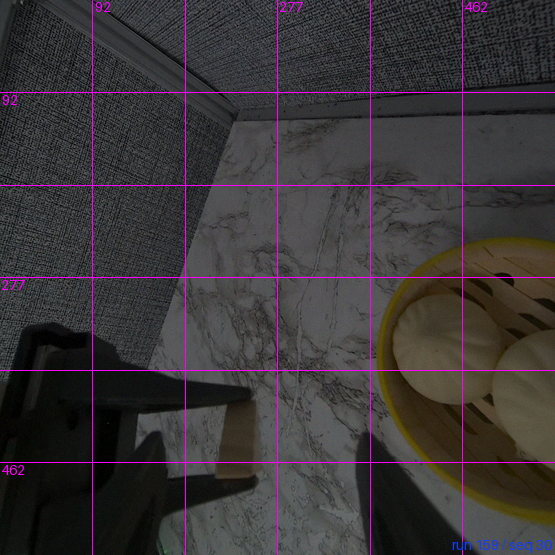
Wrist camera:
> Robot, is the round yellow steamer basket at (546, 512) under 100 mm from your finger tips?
no
